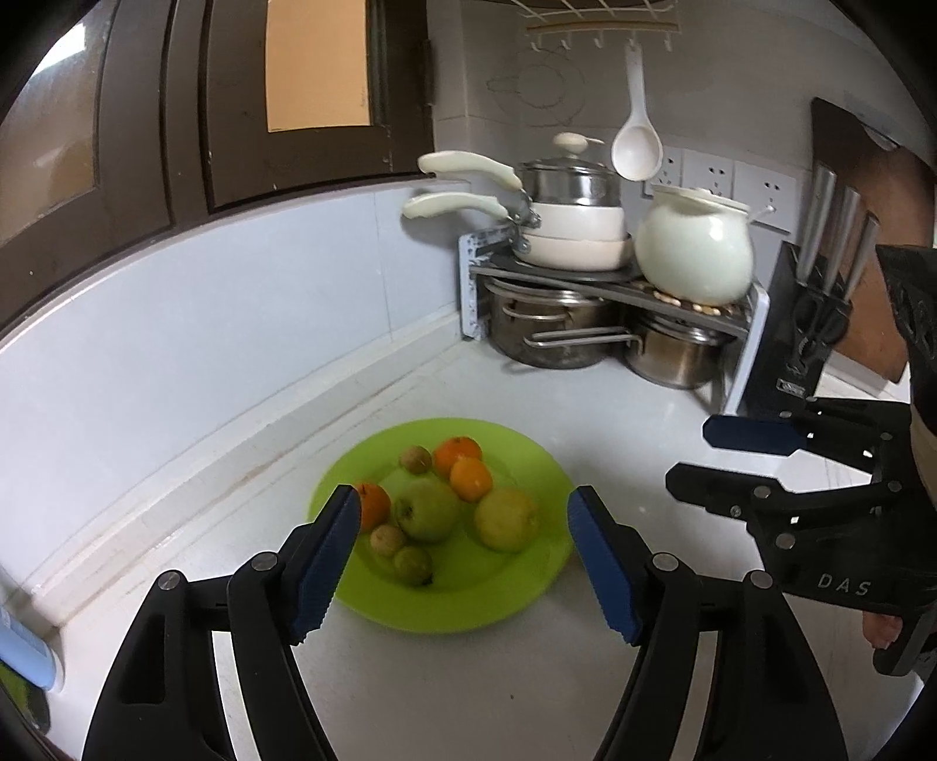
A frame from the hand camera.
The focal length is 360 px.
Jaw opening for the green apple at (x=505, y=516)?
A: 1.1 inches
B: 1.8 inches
B
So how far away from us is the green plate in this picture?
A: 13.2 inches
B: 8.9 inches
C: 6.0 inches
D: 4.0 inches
B
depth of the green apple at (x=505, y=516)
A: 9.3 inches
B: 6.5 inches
A
